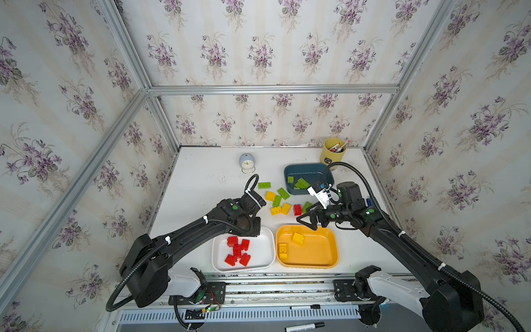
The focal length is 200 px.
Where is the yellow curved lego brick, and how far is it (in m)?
(283, 245), 0.845 m
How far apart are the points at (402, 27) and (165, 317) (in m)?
1.417
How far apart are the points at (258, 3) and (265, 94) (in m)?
0.377
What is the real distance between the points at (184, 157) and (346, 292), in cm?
103.1
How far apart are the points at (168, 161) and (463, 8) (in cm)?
145.1
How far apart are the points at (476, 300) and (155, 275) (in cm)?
63.7
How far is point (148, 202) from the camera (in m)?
0.974
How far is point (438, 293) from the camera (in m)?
0.394
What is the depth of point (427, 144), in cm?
85.6
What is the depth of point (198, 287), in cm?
62.7
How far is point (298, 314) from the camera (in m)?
0.707
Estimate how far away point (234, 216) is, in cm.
54.8
